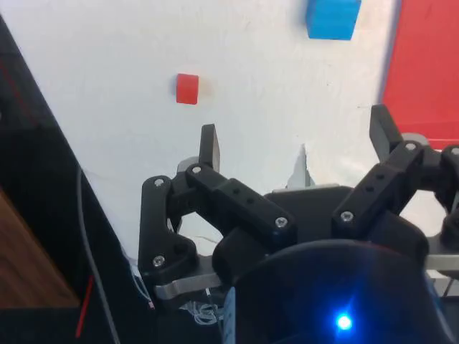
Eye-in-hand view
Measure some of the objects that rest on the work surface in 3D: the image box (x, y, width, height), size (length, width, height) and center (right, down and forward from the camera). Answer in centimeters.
- small red cube: [176, 74, 23, 31]; [3.0, 2.7, 3.1]; [-5.8, -11.6, 60.7] cm

